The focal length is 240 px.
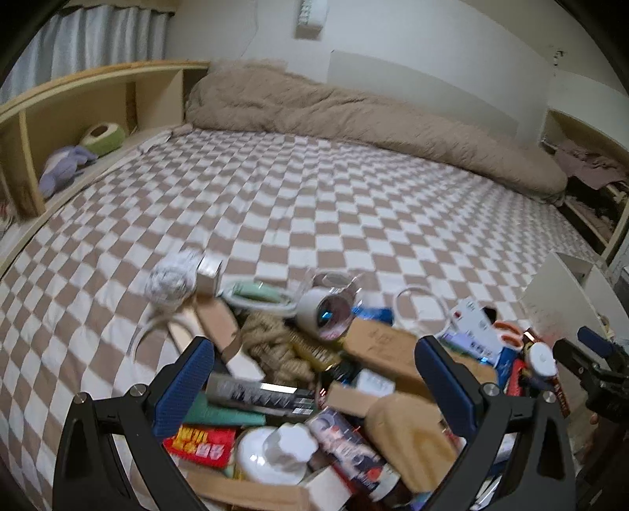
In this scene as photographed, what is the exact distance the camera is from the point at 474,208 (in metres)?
0.547

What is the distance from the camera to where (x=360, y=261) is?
1.081ft

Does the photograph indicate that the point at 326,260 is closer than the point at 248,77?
Yes

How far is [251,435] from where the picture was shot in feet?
0.427

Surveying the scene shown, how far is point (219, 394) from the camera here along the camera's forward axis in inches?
5.86

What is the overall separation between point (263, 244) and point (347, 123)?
70.0 centimetres

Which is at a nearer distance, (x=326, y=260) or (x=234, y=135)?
(x=326, y=260)

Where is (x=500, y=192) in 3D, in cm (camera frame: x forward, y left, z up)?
(73.0, -76.8, 31.8)

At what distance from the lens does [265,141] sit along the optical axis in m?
0.693

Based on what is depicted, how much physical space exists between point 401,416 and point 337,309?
0.360 ft

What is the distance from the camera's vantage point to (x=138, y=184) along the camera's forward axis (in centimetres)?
40.0

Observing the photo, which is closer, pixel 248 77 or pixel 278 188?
pixel 278 188

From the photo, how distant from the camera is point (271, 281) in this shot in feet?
0.930

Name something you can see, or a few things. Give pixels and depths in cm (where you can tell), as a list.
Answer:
- crumpled paper ball (173, 275): 19.3 cm
- wooden shelf (78, 102)
- tape roll (326, 315): 21.4 cm
- wooden board (392, 346): 19.7 cm

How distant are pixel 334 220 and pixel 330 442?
13.14 inches

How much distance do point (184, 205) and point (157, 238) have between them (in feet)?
0.320

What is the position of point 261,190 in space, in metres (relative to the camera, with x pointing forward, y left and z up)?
(0.447, 0.099, 0.155)

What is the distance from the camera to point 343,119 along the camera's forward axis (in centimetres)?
77.2
